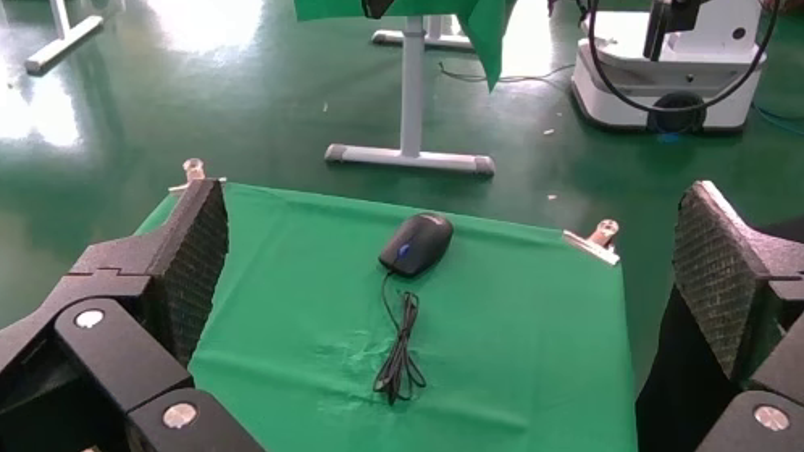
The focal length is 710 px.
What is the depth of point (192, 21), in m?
3.49
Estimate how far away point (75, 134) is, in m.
2.58
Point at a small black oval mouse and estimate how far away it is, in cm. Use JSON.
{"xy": [417, 241], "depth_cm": 82.2}
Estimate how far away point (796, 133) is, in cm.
266.8
